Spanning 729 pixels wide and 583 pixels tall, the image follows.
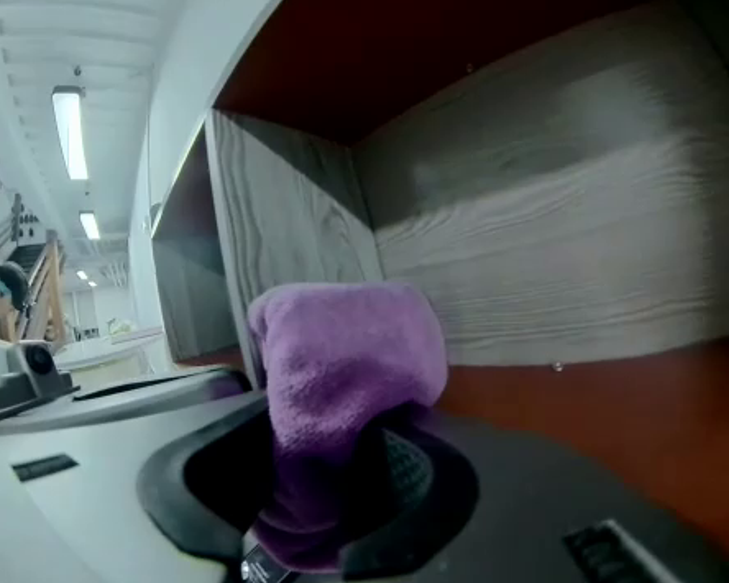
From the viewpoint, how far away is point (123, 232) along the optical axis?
108.64 inches

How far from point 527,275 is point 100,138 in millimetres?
2916

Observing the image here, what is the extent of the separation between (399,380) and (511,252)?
0.12 m

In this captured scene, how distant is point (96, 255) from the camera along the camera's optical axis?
2.79 metres

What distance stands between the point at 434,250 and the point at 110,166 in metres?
3.27

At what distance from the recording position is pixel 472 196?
161 mm

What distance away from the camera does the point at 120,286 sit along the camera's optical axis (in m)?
3.53

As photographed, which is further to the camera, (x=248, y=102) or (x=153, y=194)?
(x=153, y=194)

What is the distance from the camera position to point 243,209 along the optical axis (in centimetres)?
12.0

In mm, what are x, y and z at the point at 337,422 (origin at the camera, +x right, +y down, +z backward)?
(-7, 42, -73)

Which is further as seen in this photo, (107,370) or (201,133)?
(107,370)

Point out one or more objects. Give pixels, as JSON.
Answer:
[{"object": "shelf", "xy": [570, 248]}]

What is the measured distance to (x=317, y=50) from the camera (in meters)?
0.09

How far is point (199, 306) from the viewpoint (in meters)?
0.34

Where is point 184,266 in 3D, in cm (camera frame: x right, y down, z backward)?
(-28.8, -3.6, -32.7)

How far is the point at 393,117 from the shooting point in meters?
0.18

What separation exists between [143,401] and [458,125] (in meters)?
0.23

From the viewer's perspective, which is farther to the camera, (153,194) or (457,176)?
(153,194)
